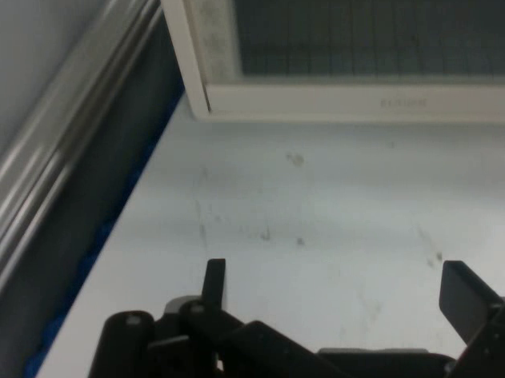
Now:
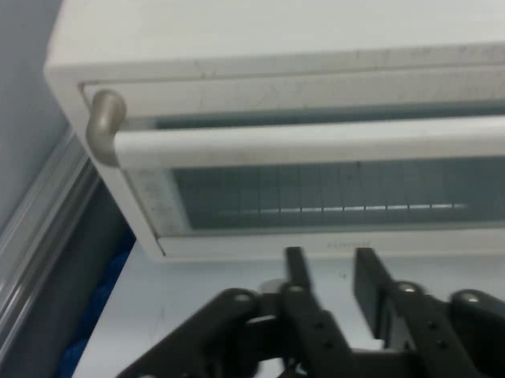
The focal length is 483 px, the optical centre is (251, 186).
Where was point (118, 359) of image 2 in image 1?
[160, 218]
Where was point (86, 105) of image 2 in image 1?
out of view
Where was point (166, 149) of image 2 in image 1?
out of view
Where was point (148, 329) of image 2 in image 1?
[189, 193]
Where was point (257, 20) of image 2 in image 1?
out of view
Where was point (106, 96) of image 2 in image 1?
out of view
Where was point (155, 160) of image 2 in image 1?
out of view
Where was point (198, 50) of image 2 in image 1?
out of view
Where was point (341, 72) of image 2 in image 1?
out of view
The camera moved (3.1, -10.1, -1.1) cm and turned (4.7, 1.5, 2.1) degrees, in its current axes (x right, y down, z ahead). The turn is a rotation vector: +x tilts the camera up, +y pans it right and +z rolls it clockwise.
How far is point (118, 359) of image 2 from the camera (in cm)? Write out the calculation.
Same point in image 1: (160, 218)
Lens distortion: small
With the camera's turn undone = (160, 218) rotated by (-4.7, -1.5, -2.1) degrees = (148, 262)
Disparity in y = 262 - 359 = -97 px
Pixels from centre = 262 - 186 = 76 px
Depth = (focal length * move down - pixels from centre * move ahead) / disparity = (483 * (-10.1) - 76 * (-1.1)) / (-97) = (-4878.3 - (-83.6)) / (-97) = -4794.7 / (-97) = 49.4 cm
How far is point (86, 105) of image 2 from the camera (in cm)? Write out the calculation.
Same point in image 1: out of view, so can't triangulate
Estimated depth ≈ 31.8 cm
